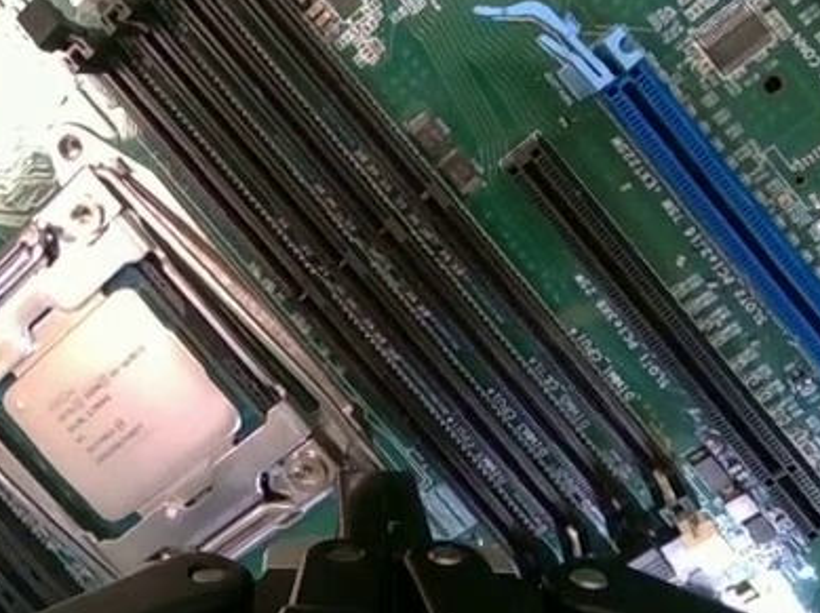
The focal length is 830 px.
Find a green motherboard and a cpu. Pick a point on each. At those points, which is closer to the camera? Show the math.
Green motherboard: at (475, 87), depth ≈ 15.2 cm
Cpu: at (112, 413), depth ≈ 17.4 cm
Depths: 15.2 < 17.4
Closer: green motherboard
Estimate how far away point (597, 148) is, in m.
0.151
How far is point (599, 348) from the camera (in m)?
0.159
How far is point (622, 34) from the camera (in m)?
0.131
